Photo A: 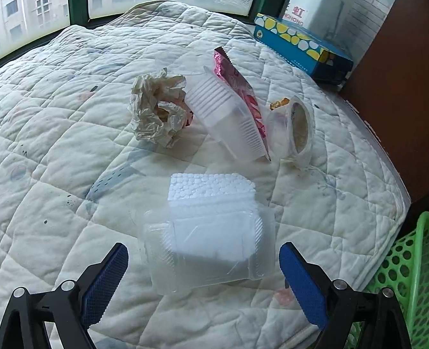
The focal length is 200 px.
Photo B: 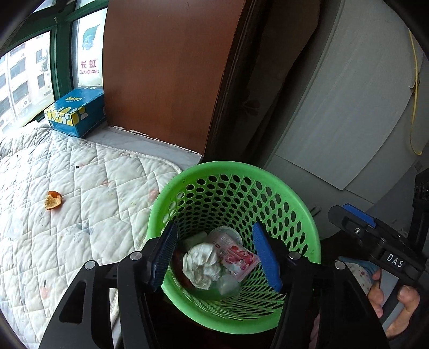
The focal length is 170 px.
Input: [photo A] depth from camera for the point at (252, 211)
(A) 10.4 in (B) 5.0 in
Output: B
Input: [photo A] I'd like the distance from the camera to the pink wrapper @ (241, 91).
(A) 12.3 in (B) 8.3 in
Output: B
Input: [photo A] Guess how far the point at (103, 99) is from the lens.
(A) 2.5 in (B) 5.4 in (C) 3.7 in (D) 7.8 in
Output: D
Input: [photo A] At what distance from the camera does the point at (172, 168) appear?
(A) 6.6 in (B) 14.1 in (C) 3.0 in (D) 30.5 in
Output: A
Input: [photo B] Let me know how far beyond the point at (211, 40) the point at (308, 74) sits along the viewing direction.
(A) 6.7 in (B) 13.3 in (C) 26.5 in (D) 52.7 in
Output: A
